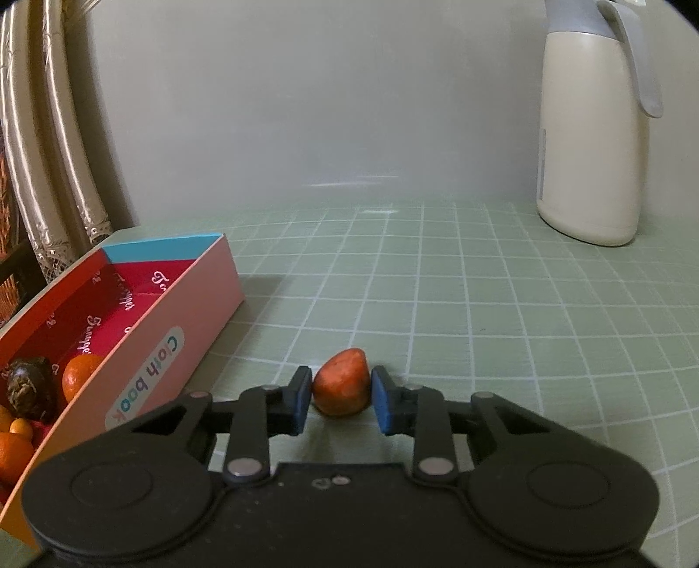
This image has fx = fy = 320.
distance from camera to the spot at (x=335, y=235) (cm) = 33.7
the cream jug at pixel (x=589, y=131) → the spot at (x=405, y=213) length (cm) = 22.7
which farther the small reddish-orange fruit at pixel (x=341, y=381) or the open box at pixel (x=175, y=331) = open box
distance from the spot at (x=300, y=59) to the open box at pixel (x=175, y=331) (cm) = 37.9
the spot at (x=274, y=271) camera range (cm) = 29.2
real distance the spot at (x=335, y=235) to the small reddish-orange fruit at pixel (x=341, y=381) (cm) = 22.7
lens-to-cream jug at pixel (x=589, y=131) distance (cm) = 19.8
